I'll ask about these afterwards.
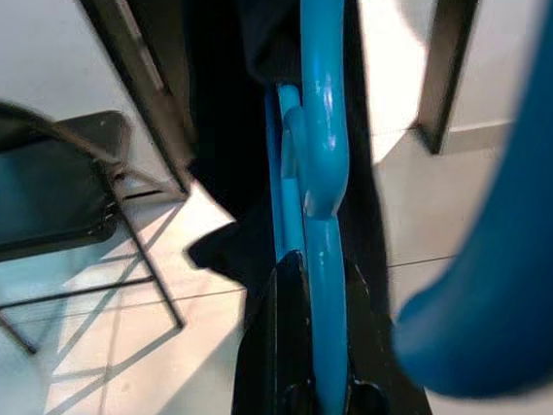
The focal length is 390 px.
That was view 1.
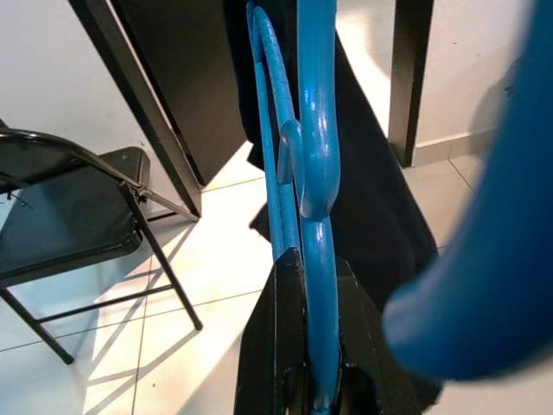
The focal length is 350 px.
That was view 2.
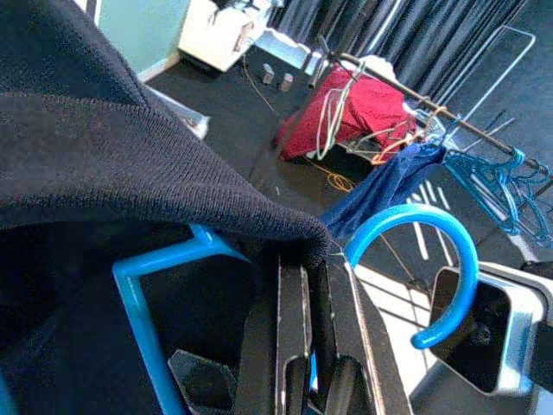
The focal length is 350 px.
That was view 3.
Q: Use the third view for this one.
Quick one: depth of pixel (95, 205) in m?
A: 0.067m
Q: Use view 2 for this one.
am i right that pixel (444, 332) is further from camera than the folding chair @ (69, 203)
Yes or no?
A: no
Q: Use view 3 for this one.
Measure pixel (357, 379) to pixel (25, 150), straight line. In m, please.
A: 0.089m
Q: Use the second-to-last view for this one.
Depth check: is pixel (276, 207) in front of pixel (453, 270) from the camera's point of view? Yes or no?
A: no
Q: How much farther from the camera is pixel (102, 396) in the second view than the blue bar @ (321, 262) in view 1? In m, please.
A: 0.846m
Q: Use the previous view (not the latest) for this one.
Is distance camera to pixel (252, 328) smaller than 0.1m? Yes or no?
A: yes
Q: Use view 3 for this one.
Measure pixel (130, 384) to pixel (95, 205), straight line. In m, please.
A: 0.073m
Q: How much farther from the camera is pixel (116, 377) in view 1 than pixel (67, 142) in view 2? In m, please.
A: 0.278m
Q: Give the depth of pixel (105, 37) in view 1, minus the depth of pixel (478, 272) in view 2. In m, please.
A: 0.743m
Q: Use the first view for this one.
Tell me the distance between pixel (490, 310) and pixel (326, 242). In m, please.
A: 0.029m
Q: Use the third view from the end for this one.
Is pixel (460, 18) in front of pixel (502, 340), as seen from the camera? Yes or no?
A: no
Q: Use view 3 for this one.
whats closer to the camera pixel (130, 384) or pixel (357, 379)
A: pixel (357, 379)
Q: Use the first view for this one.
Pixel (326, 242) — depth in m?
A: 0.067m
